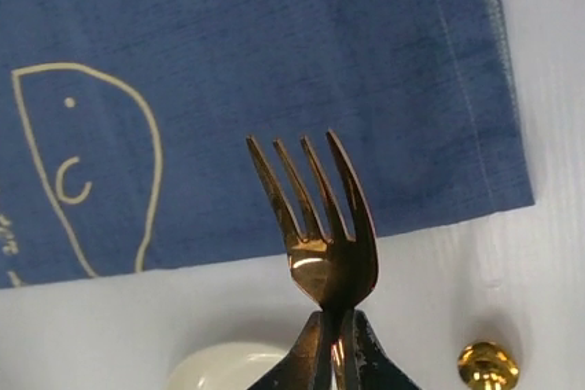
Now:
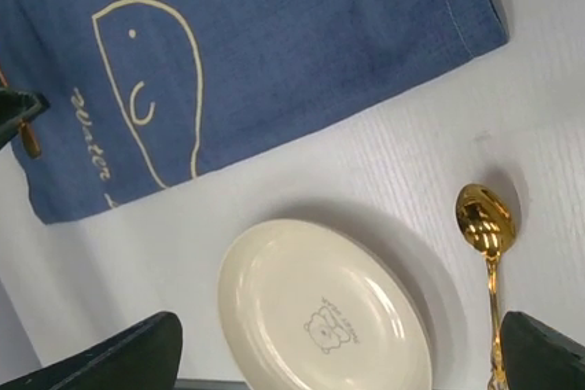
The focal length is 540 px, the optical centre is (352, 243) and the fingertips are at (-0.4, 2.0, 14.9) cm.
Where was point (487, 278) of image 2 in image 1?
out of view
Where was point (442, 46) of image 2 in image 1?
[470, 199]
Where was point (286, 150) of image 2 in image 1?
[262, 263]
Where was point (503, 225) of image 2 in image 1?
[509, 378]
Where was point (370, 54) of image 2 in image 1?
[380, 187]
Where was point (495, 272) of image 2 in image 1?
out of view
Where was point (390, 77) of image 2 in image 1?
[403, 216]
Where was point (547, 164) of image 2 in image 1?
[558, 321]
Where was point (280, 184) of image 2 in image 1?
[250, 297]
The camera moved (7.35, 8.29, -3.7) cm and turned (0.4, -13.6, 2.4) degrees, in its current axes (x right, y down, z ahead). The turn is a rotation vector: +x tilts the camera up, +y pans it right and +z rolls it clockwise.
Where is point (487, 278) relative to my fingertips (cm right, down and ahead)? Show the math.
Same point in image 1: out of view, so can't triangulate
Depth by eye ≈ 34.0 cm
Right of the camera = (x - centre x) · depth / focal length = (487 - 352) · 34.0 / 540 = 8.5 cm
Down from the camera = (y - centre y) · depth / focal length = (278 - 243) · 34.0 / 540 = 2.2 cm
Offset = (right, down, depth) - fingertips = (8.5, 2.2, 34.0) - (-0.4, 2.0, 14.9) = (8.9, 0.2, 19.1) cm
Would the fingertips close on that exact spot? no
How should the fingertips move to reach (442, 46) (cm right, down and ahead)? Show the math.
Same point in image 1: (470, 199)
Lens distortion: small
Corrected for the turn = (470, 199) rotated by (-0.4, 13.6, -2.4) degrees = (612, 191)
Parallax in x = 612 - 442 = 170 px
Pixels from centre = 612 - 352 = 260 px
Depth = (focal length · move right - pixels from centre · move ahead) / parallax = (540 · 7.35 - 260 · (-3.7)) / 170 = (3969 - (-962)) / 170 = 4931 / 170 = 29.0 cm
Right of the camera = (x - centre x) · depth / focal length = (442 - 352) · 29.0 / 540 = 4.8 cm
Down from the camera = (y - centre y) · depth / focal length = (46 - 243) · 29.0 / 540 = -10.6 cm
Offset = (right, down, depth) - fingertips = (4.8, -10.6, 29.0) - (-0.4, 2.0, 14.9) = (5.2, -12.6, 14.1) cm
Would the fingertips close on that exact spot? no
